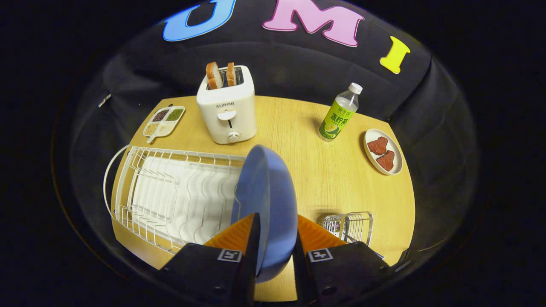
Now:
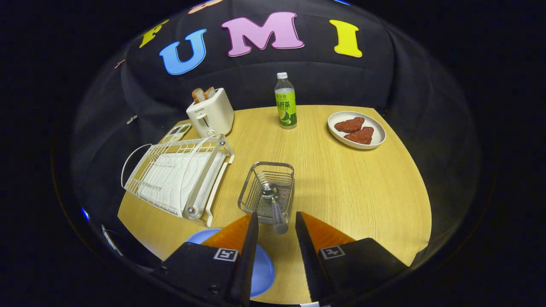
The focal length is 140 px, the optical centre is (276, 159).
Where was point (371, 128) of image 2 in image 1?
[392, 153]
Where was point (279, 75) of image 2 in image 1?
[352, 86]
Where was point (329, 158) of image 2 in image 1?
[367, 184]
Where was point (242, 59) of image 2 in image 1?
[279, 35]
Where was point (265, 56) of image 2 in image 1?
[309, 41]
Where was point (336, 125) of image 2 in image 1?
[369, 145]
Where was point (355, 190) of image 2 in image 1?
[381, 213]
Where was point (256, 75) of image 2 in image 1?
[288, 58]
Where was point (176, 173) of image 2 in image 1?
[187, 197]
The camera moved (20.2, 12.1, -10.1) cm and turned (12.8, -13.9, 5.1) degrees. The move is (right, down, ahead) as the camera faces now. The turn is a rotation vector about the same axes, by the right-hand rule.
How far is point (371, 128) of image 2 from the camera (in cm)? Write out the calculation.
In image 1: (392, 153)
Lens distortion: too large to triangulate
Depth ≈ 37.3 cm
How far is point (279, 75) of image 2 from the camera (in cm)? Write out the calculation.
In image 1: (352, 86)
Lens distortion: too large to triangulate
Depth ≈ 32.1 cm
